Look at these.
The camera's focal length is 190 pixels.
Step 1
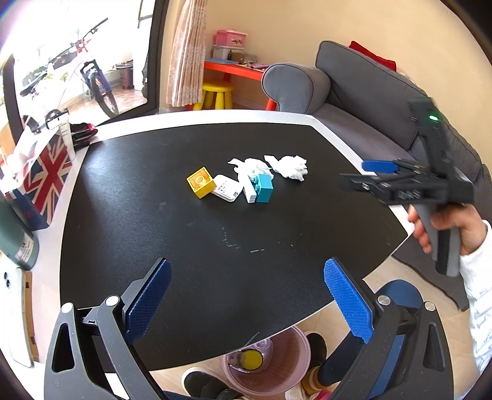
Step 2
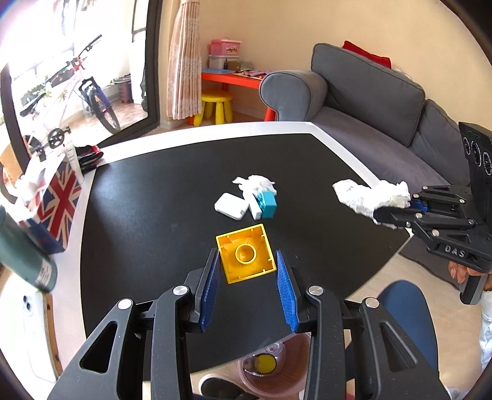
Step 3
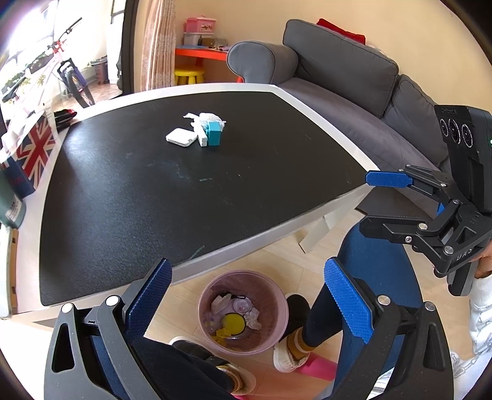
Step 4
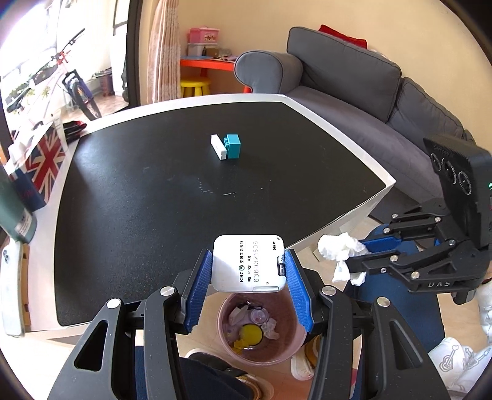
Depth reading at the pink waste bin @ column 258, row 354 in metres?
0.447
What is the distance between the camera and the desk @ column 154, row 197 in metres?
0.239
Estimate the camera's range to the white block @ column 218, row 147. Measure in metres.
0.303
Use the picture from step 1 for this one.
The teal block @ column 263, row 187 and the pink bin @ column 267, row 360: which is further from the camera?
pink bin
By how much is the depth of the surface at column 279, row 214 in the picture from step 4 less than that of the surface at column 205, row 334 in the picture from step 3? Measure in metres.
0.072
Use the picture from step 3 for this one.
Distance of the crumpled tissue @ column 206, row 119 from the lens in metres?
0.313
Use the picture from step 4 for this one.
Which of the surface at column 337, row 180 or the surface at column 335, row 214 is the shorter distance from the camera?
surface at column 335, row 214
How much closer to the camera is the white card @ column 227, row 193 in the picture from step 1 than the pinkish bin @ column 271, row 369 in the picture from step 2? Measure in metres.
0.167
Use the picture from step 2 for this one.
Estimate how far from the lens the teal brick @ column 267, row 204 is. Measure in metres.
0.287
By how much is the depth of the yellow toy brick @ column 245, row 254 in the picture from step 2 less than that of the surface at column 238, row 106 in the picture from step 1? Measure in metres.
1.492
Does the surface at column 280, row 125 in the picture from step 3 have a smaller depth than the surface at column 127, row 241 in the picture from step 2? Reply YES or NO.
NO
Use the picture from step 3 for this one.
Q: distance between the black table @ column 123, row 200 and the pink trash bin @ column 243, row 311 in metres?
0.497
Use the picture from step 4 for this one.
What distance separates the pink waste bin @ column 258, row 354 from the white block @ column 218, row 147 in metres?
0.565
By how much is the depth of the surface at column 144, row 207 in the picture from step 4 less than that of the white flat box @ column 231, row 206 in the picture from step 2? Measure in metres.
0.082
